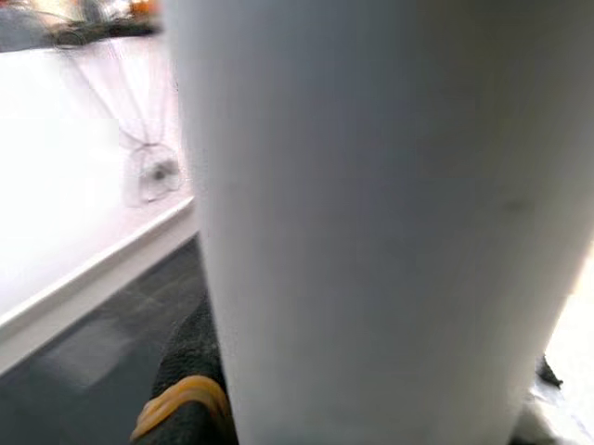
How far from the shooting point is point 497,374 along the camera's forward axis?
2.55 inches

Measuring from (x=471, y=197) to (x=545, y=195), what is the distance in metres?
0.012

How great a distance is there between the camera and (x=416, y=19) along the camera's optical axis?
38 millimetres

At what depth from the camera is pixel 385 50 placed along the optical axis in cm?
4.0

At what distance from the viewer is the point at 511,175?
0.044 metres

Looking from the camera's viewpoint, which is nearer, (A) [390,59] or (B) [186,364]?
(A) [390,59]

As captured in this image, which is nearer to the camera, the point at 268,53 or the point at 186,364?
the point at 268,53

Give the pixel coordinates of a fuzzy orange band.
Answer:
(181, 401)

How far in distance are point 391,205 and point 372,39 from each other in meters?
0.018

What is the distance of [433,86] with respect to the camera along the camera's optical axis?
0.040 meters

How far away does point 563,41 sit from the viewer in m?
0.039

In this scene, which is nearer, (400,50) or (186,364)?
(400,50)

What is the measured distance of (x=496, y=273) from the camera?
0.051 meters

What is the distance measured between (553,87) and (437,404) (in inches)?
2.06

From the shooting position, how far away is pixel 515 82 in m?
0.040

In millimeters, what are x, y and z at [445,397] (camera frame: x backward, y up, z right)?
(-64, -30, 25)

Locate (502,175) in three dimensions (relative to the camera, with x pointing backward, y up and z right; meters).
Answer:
(-0.044, 0.005, 0.024)

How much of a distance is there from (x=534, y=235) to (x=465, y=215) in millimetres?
13
